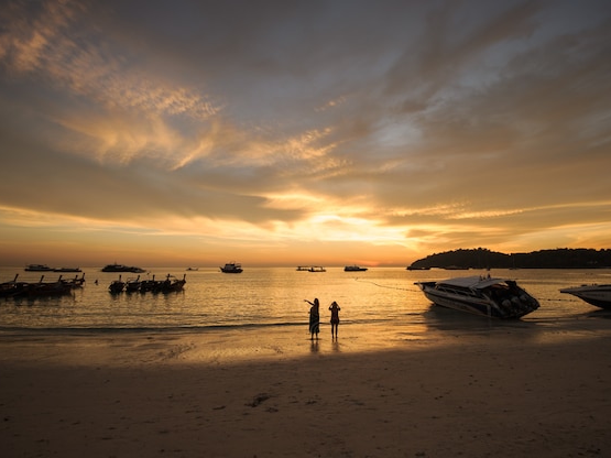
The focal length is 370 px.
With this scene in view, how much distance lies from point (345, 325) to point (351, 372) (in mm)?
16046

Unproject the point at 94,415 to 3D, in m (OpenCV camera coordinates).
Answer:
(-5.32, 4.72, 9.34)

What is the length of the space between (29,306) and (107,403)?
41779 millimetres

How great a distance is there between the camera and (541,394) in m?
10.3

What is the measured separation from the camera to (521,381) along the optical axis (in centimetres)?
1163

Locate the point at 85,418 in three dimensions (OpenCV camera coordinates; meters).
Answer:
(-5.39, 4.67, 9.09)

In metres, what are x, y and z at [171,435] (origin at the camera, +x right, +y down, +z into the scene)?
(-2.92, 4.51, 8.07)

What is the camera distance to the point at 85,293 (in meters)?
62.7

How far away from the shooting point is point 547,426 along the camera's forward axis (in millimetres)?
8154

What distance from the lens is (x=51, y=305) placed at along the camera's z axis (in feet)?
144

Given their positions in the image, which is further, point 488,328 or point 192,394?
point 488,328

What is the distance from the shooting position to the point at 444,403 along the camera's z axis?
9.73 m

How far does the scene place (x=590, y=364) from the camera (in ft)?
44.9

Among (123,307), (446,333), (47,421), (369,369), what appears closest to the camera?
(47,421)

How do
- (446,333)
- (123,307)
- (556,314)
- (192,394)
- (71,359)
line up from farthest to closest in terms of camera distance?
(123,307) → (556,314) → (446,333) → (71,359) → (192,394)

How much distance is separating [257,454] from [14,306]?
47.6 meters

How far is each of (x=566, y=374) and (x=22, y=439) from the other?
50.5ft

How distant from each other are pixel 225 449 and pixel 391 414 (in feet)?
13.3

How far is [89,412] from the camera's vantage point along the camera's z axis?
958cm

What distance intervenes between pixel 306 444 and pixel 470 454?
3.13 metres

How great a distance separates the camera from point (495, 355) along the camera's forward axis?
15.7 m

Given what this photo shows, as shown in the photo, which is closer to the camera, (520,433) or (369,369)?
(520,433)

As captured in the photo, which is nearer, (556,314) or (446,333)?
(446,333)
